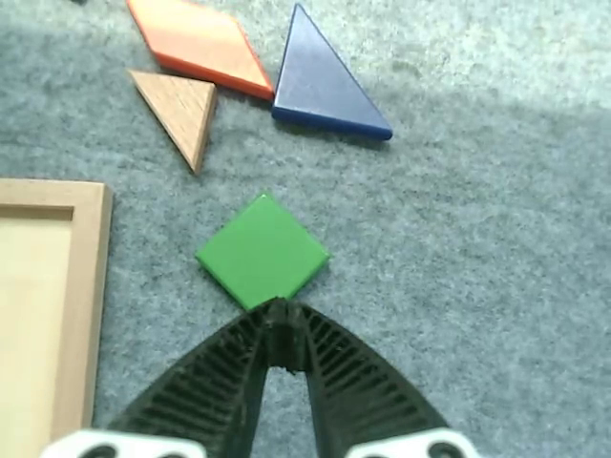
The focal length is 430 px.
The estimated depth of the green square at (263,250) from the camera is 15.7 cm.
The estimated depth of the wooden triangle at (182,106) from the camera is 16.4 cm.
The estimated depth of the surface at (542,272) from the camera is 17.3 cm.
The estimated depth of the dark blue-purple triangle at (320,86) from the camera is 16.8 cm.
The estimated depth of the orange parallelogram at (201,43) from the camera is 16.9 cm.
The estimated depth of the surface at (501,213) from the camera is 17.6 cm.
